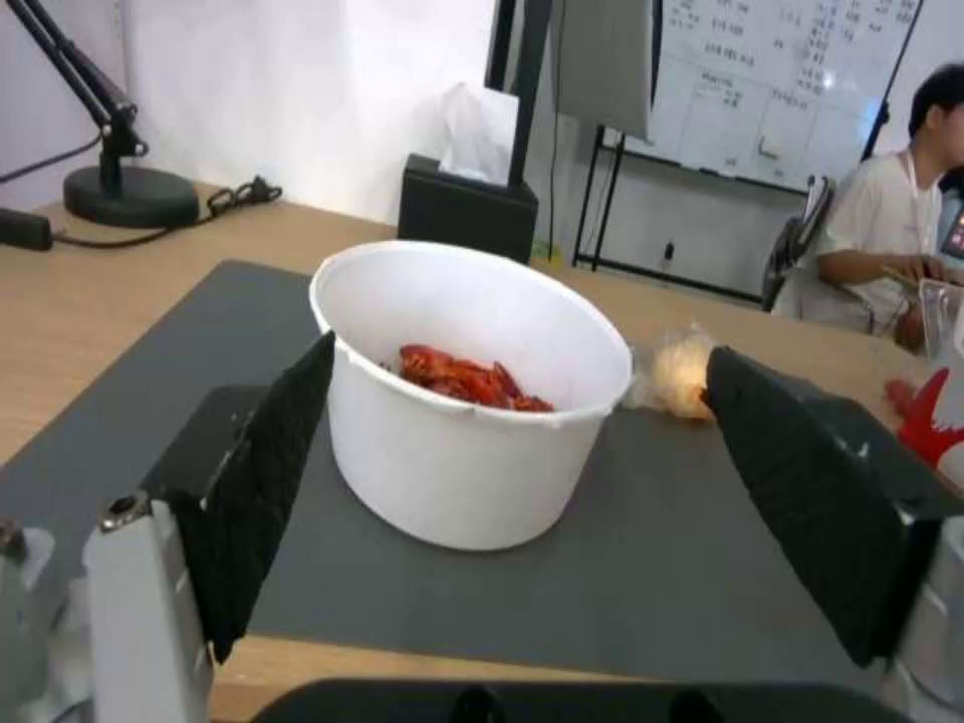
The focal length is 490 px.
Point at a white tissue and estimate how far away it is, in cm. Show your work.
Pixel: (480, 113)
Edge pixels: (445, 128), (513, 138)
Size in pixels = sqrt((513 - 445)^2 + (138 - 128)^2) = 69 px
Actual size: about 10.1 cm
Distance from the camera = focal length * actual size / size in pixels = 490 * 10.1 / 69 = 71.7 cm
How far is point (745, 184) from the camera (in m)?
2.979
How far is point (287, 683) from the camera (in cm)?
23.3
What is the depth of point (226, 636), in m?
0.082
